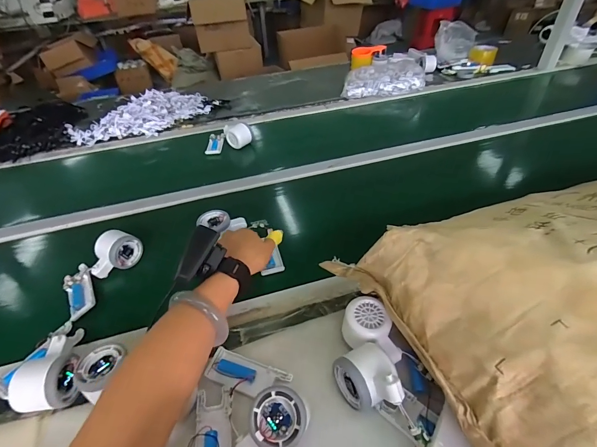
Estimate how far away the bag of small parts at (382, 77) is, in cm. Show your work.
Edges: (343, 84), (425, 75)
True size: about 28.4 cm
Size in pixels = sqrt((425 - 343)^2 + (84 - 75)^2) = 82 px
Focal length: about 320 px
Distance from the camera = focal length * true size / size in pixels = 320 * 28.4 / 82 = 110.8 cm
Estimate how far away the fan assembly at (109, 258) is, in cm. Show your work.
Edges: (69, 320), (143, 246)
True size: about 17.3 cm
Size in pixels = sqrt((143 - 69)^2 + (320 - 246)^2) = 105 px
Distance from the camera = focal length * true size / size in pixels = 320 * 17.3 / 105 = 52.7 cm
